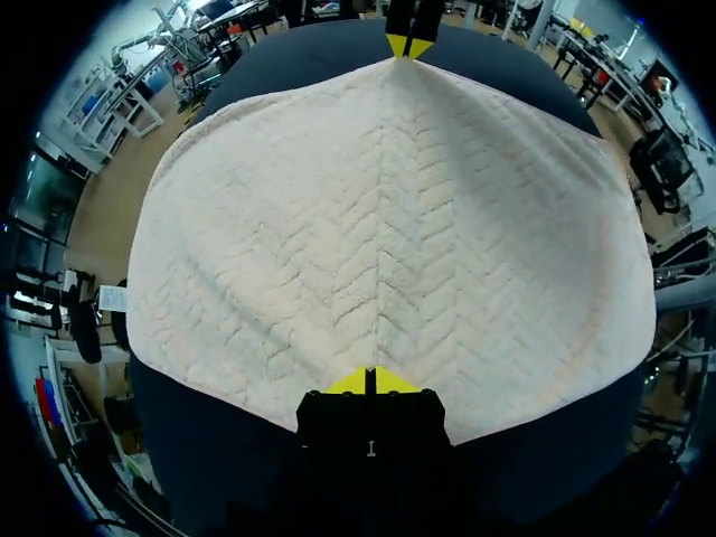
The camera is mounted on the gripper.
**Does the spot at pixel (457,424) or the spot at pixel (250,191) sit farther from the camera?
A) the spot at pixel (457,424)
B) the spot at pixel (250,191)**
B

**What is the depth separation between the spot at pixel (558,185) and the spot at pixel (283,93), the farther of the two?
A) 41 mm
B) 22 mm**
A

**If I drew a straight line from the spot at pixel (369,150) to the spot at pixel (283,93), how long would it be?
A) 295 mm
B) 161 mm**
B

